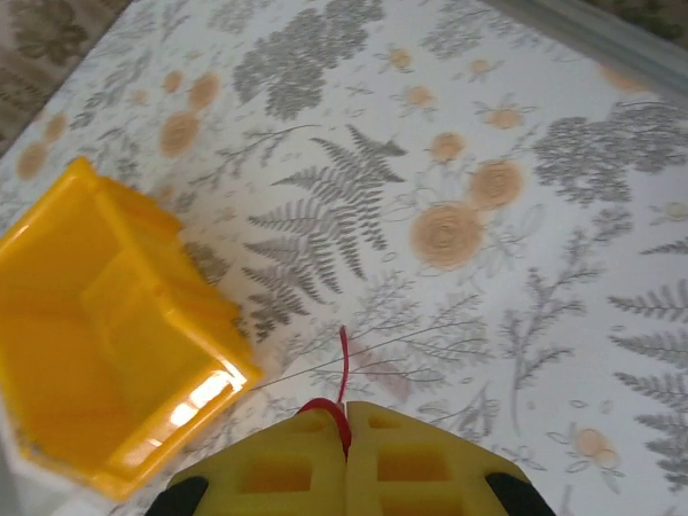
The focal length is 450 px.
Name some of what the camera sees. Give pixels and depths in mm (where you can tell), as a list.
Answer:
- red cable (345, 369)
- yellow bin (96, 311): 348 mm

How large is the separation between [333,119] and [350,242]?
92mm

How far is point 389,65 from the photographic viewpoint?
30.9cm

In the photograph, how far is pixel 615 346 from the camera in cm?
22.4

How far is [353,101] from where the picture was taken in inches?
12.32

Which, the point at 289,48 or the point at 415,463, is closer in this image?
the point at 415,463

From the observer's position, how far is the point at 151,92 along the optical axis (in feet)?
1.283

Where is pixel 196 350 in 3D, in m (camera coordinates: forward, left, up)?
(0.308, 0.102, -0.064)

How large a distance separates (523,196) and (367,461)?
0.223m

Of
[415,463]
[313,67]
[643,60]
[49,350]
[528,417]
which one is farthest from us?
[313,67]

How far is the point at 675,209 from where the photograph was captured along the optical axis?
0.228 meters

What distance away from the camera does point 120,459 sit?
0.258 metres

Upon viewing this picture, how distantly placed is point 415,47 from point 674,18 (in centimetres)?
15.6

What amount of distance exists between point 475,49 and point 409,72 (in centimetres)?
4.4

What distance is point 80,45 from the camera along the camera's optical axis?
18.12 inches

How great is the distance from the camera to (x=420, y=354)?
0.843ft

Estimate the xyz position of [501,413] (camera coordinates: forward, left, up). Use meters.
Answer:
(0.235, -0.083, -0.081)

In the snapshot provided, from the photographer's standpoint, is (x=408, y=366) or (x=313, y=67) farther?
(x=313, y=67)
